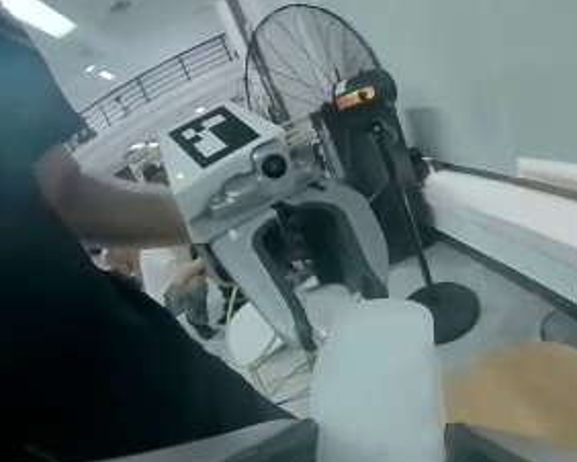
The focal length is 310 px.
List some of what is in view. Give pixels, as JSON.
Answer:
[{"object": "fan", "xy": [307, 80]}]

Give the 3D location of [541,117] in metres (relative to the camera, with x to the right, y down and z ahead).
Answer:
(0.895, -0.468, 0.878)

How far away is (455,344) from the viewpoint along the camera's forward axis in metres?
1.132

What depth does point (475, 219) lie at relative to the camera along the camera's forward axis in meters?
1.333

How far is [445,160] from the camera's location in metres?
1.679

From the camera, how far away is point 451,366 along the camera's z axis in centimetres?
105.3

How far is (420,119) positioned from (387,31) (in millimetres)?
559

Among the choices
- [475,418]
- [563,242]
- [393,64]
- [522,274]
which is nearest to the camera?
[475,418]

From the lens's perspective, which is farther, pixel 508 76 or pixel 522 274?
pixel 522 274

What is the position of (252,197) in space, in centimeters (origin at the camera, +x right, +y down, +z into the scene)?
(-2.5, -2.4, 22.7)

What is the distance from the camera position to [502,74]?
3.201ft

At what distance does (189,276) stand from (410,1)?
76.32 inches

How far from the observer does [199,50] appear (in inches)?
247.11

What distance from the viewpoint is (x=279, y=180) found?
22.8cm

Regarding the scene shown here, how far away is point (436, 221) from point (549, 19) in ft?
4.259

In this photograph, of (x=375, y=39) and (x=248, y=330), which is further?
(x=375, y=39)

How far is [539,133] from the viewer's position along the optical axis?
919 mm

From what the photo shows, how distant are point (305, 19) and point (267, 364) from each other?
2.571 m
